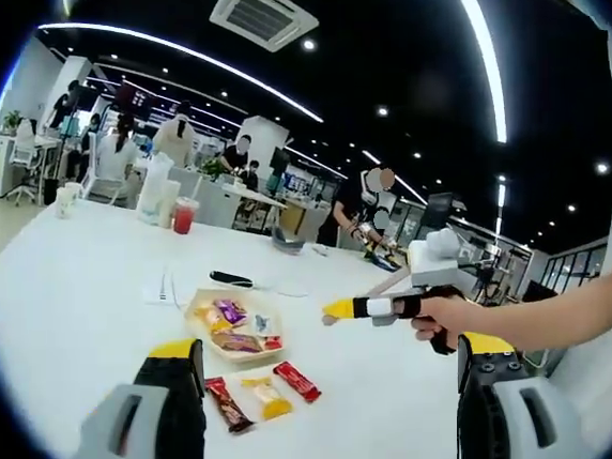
Measured from the camera, the container at pixel (232,326) is 15.3 in away.
Measured from the camera, the point at (357,397) is 12.0 in away.
Measured from the camera, the dark red bar at pixel (227,403) is 8.4 in away.
Measured from the camera, the point at (463,75) is 66.1 in away.
